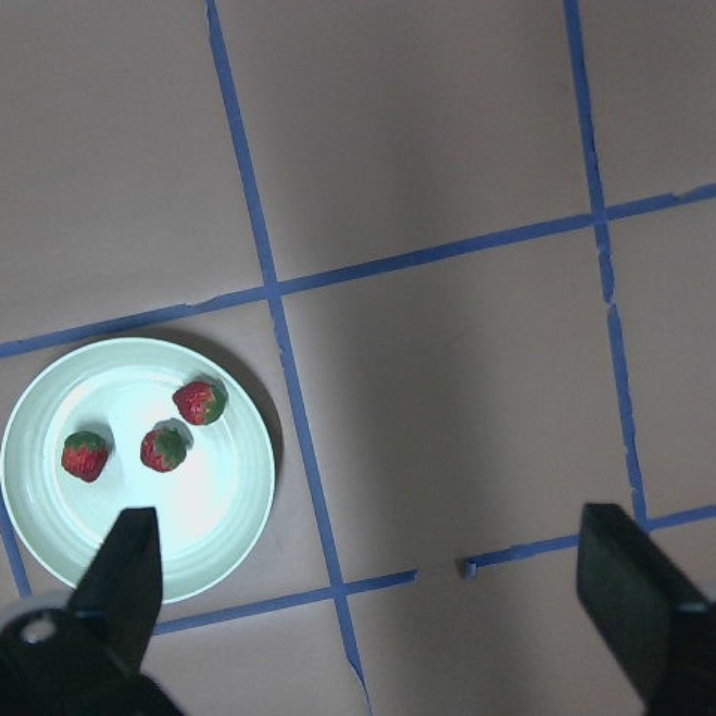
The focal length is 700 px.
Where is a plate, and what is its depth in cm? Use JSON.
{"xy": [112, 388], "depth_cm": 50.7}
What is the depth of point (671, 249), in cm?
50.2
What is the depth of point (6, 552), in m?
0.537
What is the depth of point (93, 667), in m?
0.092
